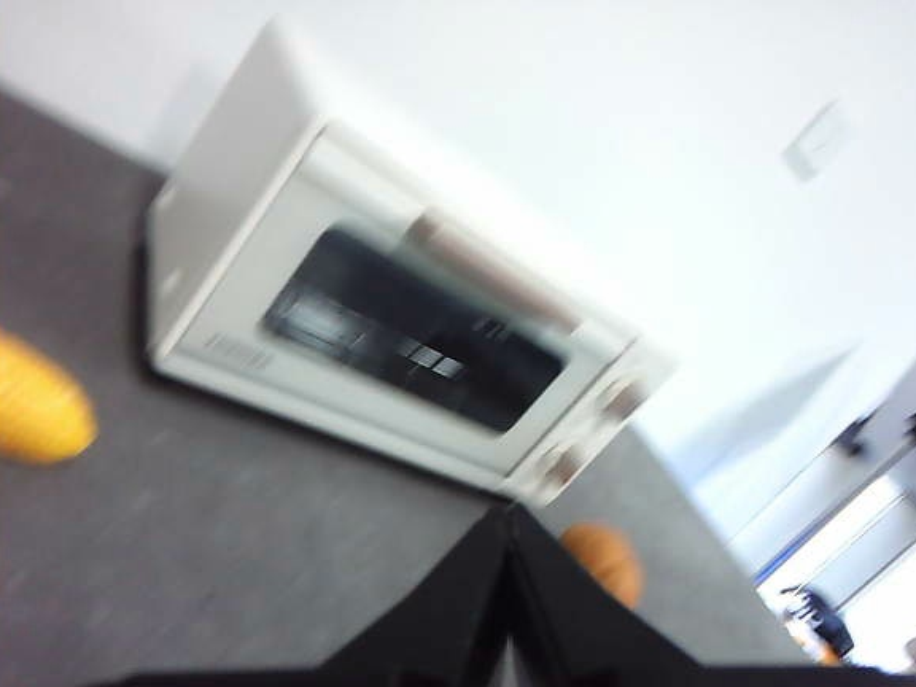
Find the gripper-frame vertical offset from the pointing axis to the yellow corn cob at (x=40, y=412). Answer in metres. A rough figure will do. Down: 0.06 metres.
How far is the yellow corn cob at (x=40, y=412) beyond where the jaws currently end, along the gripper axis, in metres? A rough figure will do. 0.21 metres.
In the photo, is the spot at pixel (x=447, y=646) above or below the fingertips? Below.
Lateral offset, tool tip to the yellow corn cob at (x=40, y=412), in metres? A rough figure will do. Left: 0.22 metres.
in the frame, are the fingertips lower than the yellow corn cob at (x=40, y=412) Yes.
